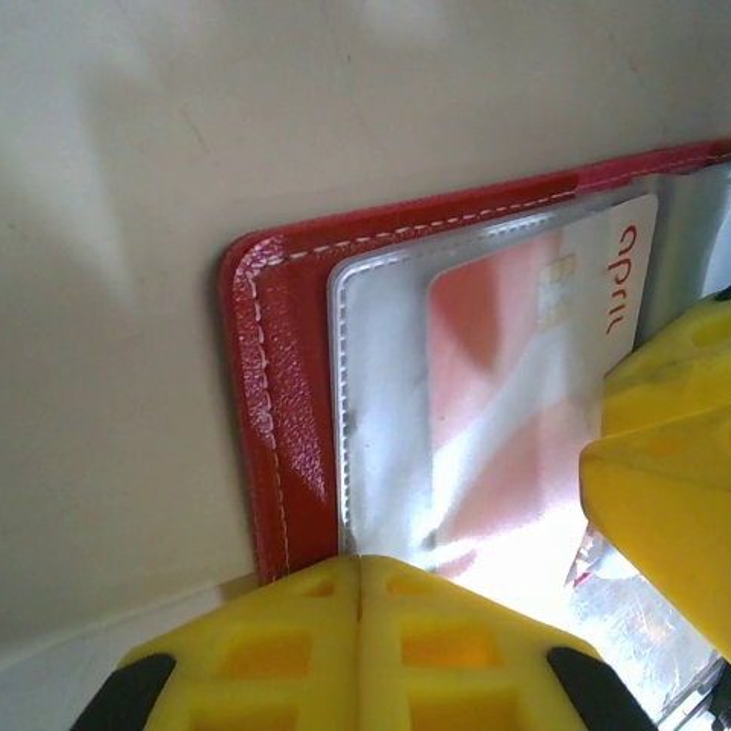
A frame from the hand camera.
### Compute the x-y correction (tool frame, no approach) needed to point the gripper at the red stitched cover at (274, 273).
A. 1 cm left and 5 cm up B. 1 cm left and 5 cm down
A.

